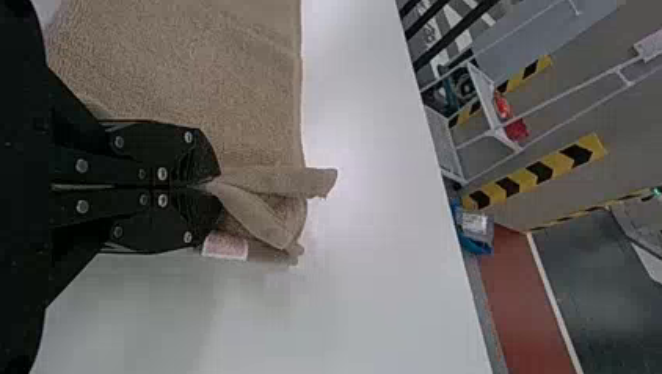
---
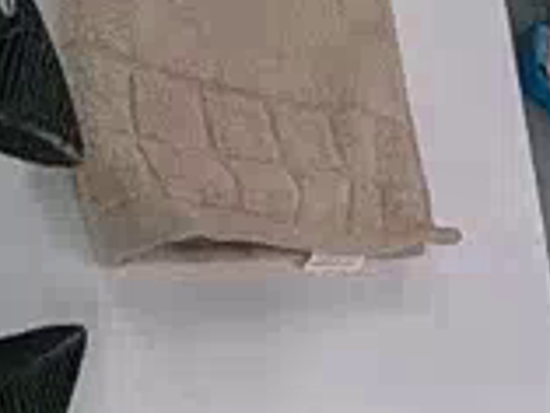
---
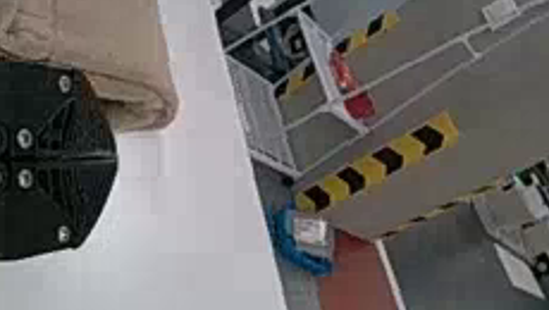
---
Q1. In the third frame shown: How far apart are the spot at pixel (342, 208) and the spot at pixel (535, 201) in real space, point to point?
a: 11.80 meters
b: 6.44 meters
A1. b

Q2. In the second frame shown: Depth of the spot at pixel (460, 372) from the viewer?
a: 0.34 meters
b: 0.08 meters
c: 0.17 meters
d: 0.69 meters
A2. a

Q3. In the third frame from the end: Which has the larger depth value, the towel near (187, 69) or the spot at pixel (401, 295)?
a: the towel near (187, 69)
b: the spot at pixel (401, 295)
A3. b

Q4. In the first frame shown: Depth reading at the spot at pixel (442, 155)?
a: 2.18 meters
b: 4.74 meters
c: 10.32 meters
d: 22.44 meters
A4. a

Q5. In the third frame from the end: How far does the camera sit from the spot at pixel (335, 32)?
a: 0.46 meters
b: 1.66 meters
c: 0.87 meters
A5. a

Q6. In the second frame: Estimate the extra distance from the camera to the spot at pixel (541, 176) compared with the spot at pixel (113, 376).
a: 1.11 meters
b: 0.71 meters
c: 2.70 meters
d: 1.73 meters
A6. d

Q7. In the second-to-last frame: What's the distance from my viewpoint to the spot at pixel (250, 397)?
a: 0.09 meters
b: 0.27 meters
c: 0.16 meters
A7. b

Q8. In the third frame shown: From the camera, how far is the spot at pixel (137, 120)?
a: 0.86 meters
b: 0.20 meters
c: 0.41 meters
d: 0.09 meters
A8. c

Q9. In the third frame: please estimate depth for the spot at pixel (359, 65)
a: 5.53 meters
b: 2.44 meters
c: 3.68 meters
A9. b

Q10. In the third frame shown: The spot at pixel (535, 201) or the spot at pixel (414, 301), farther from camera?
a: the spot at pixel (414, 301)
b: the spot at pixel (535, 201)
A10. b

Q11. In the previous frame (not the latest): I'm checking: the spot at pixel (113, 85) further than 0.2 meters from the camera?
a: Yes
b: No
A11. a

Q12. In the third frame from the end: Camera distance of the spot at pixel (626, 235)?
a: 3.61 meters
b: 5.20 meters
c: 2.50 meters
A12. b

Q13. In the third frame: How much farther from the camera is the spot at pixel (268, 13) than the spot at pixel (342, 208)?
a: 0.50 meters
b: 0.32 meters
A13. a

